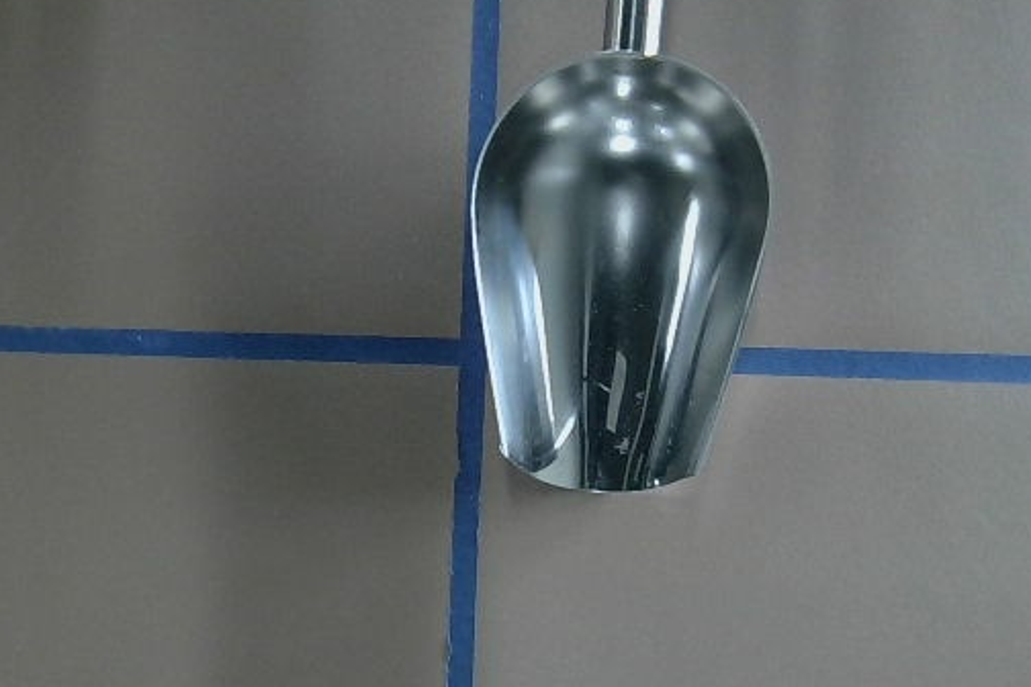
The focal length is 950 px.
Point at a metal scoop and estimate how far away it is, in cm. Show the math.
Position in the image: (622, 287)
Edges: (469, 206), (768, 206)
Span in pixels = 768 − 469 = 299 px
Real span ≈ 9.6 cm
Depth = focal length × real span ÷ span in pixels = 950 × 9.6 ÷ 299 = 30.5 cm
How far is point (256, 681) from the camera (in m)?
0.356
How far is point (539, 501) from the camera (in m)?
0.349
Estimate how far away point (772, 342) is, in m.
0.344
